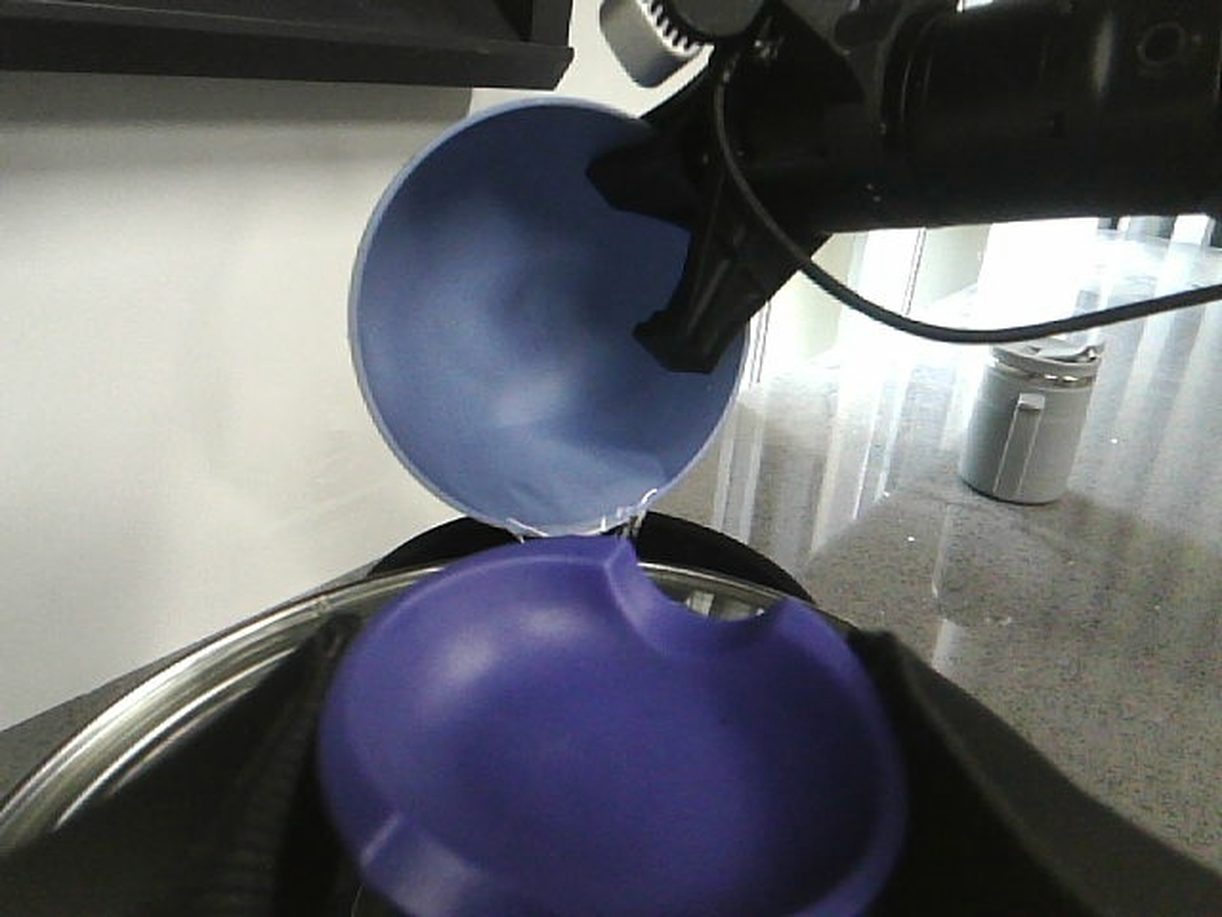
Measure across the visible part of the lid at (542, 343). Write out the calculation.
Real span ≈ 14.6 cm
Opposite edges: (449, 132), (621, 522)
Apparent span = √((621 - 449)² + (522 - 132)²) = 426 px
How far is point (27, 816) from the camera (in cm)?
15.7
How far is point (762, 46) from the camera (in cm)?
26.1
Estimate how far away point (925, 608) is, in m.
0.62
